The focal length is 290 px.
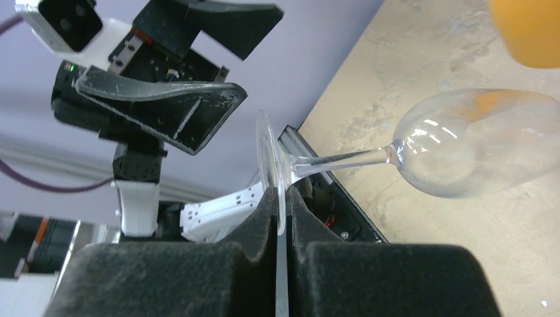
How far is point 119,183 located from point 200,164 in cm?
39.3

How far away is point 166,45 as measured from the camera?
256mm

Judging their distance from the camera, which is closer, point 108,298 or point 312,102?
point 108,298

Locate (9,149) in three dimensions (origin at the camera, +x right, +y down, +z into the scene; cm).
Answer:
(-56.9, -2.8, 58.5)

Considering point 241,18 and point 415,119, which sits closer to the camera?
point 415,119

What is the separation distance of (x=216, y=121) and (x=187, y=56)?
9.5cm

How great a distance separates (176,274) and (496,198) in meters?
0.459

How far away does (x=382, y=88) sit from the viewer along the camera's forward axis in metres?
0.593

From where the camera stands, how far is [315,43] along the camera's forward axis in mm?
699

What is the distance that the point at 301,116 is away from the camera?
807 mm

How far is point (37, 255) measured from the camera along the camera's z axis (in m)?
2.421

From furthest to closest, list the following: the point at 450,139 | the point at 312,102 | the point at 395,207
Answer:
the point at 312,102 > the point at 395,207 > the point at 450,139

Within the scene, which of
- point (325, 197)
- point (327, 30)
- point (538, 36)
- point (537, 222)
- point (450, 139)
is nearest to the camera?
point (450, 139)

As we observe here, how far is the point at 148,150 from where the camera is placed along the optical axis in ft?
1.175

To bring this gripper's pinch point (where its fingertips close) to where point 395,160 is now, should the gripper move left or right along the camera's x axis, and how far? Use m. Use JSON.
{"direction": "right", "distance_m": 0.067}

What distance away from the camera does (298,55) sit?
0.700 m

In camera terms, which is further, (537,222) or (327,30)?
(327,30)

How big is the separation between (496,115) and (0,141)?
80.9 centimetres

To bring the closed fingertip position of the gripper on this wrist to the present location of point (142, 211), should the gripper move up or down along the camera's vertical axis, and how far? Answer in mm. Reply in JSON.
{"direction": "down", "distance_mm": 62}

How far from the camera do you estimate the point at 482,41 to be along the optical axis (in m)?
0.456

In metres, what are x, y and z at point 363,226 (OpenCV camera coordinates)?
(0.144, 0.117, 0.528)

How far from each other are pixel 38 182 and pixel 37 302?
2398mm

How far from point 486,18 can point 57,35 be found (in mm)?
575

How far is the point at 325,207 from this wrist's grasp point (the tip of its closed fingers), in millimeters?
434

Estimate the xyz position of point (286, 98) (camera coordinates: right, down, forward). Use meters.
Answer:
(0.002, -0.170, 0.757)

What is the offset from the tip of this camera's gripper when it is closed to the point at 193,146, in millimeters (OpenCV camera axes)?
(-75, -29, 90)

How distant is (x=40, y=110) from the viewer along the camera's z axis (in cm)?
56.9
